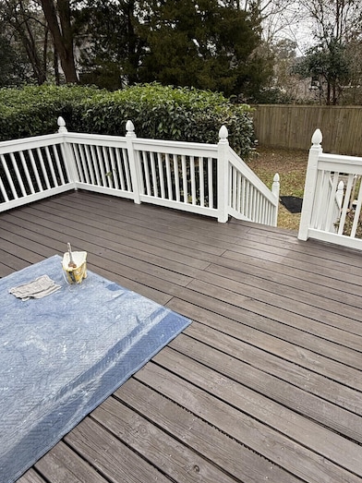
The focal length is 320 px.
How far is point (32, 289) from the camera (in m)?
2.48
